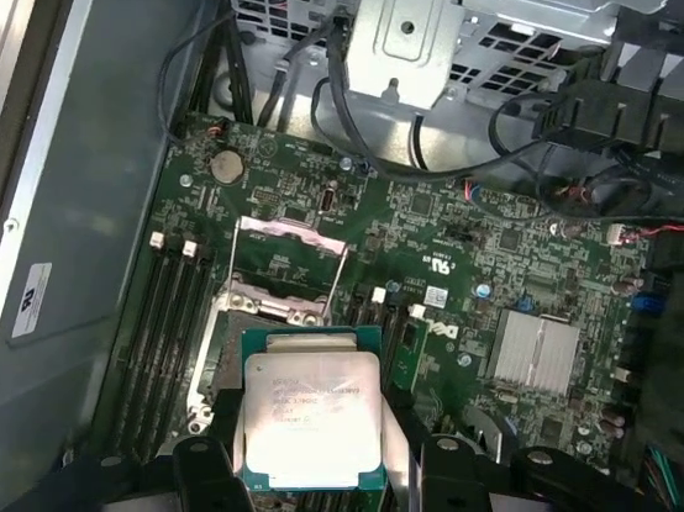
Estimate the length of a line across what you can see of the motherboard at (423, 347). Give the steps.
Physical size ≈ 30.4 cm
Opposite edges: (133, 278), (615, 393)
Size in the image = sqrt((615 - 133)^2 + (393 - 278)^2) = 496 px
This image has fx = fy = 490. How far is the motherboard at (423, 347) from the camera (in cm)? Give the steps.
Depth = focal length * physical size / size in the image = 490 * 30.4 / 496 = 30.0 cm
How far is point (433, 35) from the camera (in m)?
0.23
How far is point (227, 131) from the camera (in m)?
0.31
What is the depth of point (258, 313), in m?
0.30
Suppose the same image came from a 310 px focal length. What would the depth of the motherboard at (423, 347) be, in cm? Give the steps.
Depth = focal length * physical size / size in the image = 310 * 30.4 / 496 = 19.0 cm
